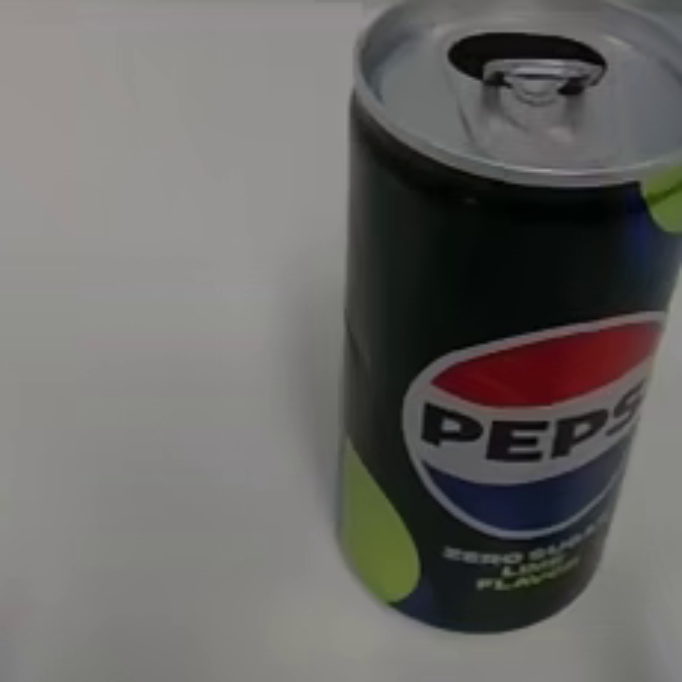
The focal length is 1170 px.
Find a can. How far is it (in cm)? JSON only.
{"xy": [526, 312], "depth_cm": 15.9}
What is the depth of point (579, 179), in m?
0.15
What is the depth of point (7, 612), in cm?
20.7
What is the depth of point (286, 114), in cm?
34.5
